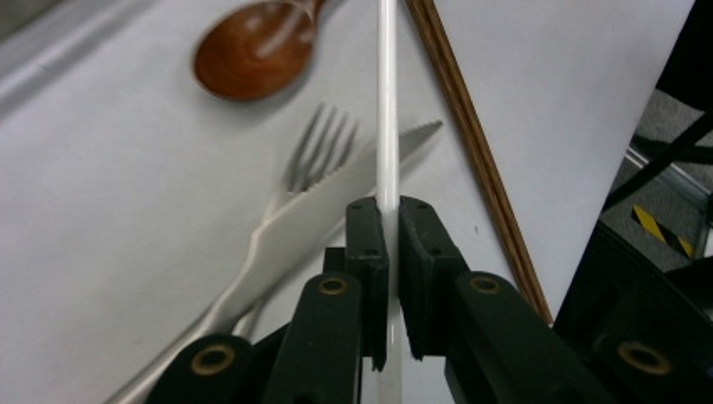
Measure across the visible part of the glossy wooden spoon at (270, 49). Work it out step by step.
Physical span ≈ 4.9 cm
Endpoints: (197, 49), (311, 49)
Apparent span = 311 - 197 = 114 px
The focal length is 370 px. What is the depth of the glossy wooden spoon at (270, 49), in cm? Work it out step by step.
Depth = focal length * physical span / apparent span = 370 * 4.9 / 114 = 15.9 cm
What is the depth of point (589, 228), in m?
0.194
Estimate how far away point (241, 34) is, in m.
0.154
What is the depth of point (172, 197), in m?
0.149
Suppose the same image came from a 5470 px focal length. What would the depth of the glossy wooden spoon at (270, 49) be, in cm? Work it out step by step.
Depth = focal length * physical span / apparent span = 5470 * 4.9 / 114 = 235.1 cm
